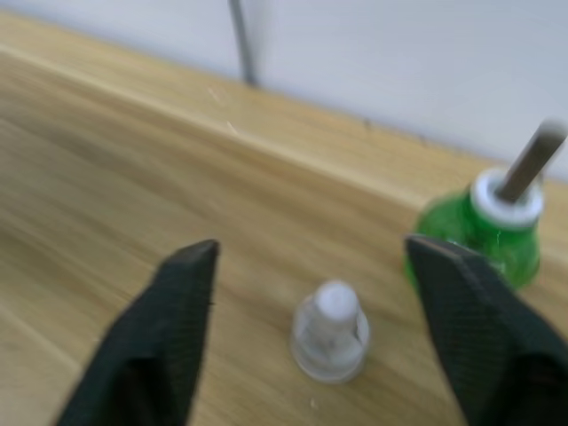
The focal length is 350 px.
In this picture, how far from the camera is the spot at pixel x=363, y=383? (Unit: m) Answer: Estimated at 0.124 m.
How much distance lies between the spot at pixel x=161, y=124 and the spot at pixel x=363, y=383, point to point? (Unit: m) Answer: About 0.192 m.
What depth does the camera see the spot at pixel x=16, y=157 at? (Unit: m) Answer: 0.206 m or so.
